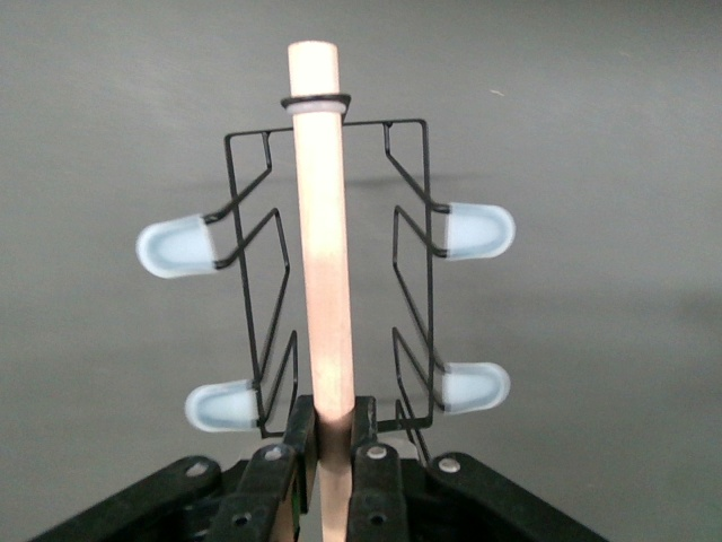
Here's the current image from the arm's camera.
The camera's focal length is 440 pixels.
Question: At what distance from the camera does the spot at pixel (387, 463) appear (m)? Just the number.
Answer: 0.115

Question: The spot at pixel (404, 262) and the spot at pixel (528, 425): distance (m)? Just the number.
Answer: 0.242

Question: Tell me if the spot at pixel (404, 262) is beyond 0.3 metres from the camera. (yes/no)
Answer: Yes.

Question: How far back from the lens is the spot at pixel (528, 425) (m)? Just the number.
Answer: 0.503

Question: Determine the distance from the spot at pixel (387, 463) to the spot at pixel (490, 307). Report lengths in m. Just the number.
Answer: 0.382

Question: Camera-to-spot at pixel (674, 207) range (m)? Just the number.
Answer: 0.462

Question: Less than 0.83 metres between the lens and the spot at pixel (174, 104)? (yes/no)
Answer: Yes.

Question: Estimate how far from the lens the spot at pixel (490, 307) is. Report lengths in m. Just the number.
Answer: 0.474

